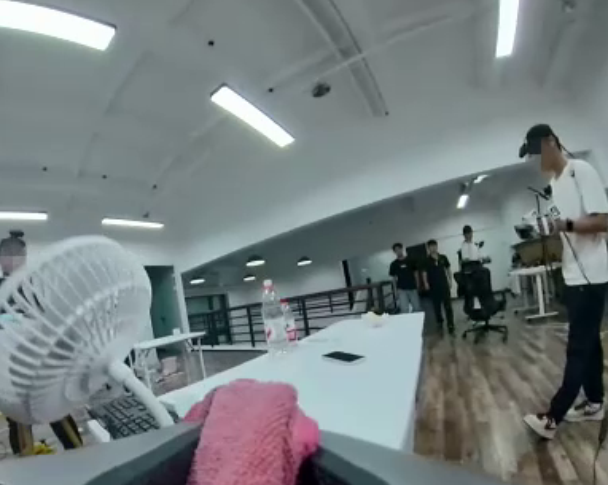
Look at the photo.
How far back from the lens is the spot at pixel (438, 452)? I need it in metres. 0.988 m
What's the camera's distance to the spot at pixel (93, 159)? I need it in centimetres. 279.6 cm
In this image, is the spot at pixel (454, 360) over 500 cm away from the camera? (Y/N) N
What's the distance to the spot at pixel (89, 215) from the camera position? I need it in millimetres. 3600 mm
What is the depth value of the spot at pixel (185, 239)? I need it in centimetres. 515.5 cm
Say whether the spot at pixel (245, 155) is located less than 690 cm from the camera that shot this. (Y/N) Y
